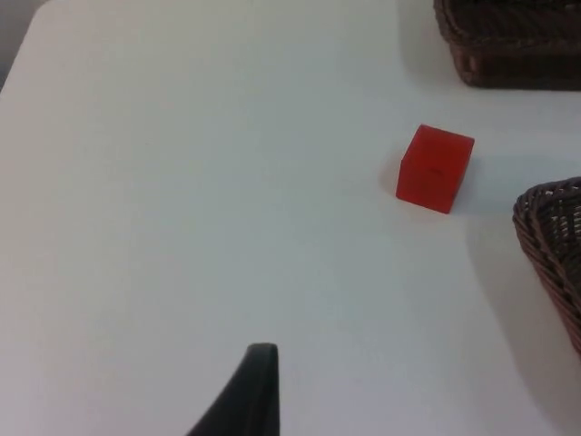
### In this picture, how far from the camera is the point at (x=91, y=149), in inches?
Estimated at 21.7 inches.

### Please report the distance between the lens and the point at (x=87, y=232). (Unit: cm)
Maybe 48.8 centimeters.

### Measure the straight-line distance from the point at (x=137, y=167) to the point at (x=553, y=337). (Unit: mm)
Around 387 millimeters.

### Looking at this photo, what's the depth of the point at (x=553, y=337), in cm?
Maybe 41.6 centimeters.

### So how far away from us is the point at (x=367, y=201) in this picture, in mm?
Estimated at 500 millimeters.

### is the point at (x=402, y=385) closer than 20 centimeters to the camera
No.

